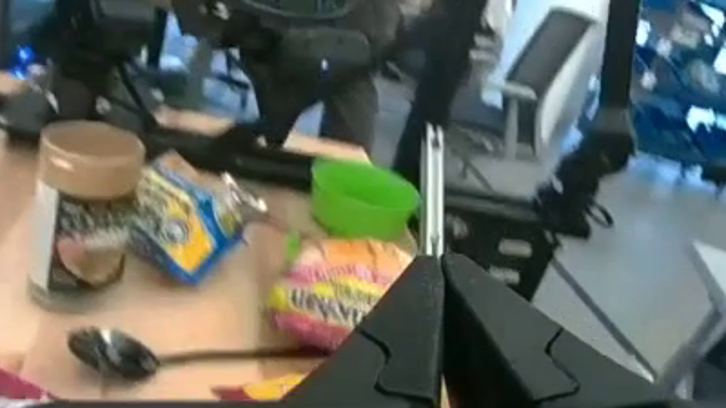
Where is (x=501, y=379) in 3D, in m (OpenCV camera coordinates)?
(0.016, 0.020, 0.068)

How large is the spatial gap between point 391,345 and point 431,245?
561 mm

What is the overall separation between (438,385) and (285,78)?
44.5 centimetres

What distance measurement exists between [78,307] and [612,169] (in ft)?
2.030

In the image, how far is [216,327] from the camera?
42.7 cm

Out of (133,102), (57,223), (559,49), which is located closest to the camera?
(57,223)

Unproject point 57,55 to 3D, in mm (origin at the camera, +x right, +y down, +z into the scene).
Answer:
(-291, -142, 566)

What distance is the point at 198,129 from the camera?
0.709m

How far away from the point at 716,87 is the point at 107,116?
478.7 centimetres

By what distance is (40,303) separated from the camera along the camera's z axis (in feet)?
1.290

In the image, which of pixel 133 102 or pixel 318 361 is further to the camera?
pixel 133 102

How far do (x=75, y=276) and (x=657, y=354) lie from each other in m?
2.550

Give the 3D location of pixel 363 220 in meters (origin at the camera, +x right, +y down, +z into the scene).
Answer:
(0.002, 0.016, 0.587)

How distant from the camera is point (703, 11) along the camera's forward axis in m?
4.105

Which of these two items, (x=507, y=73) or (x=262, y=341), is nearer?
(x=262, y=341)

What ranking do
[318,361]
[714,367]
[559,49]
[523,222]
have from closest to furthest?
[318,361] < [523,222] < [714,367] < [559,49]

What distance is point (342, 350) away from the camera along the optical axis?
6.9 cm

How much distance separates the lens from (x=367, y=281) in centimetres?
44.8

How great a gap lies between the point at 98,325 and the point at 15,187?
0.199m

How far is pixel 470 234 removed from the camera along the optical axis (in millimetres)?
752

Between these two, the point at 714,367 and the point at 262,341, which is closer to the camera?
the point at 262,341

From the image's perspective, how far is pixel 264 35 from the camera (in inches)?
18.33

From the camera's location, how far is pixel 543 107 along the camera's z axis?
2.774m
